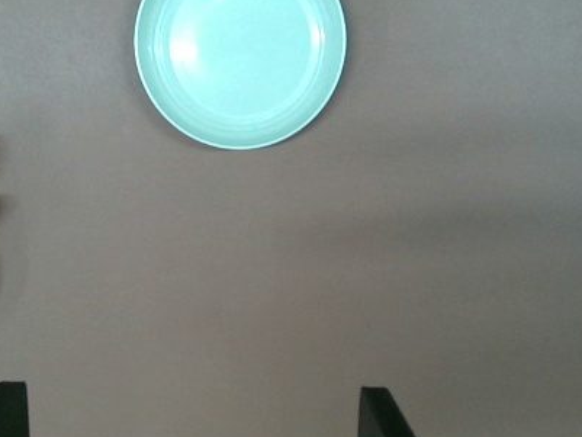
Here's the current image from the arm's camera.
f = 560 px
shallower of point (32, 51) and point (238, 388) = Point (32, 51).
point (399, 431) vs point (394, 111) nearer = Point (399, 431).
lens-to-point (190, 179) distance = 22.4 inches.
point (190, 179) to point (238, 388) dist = 9.5 inches.
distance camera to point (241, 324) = 24.1 inches.
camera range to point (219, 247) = 23.2 inches.
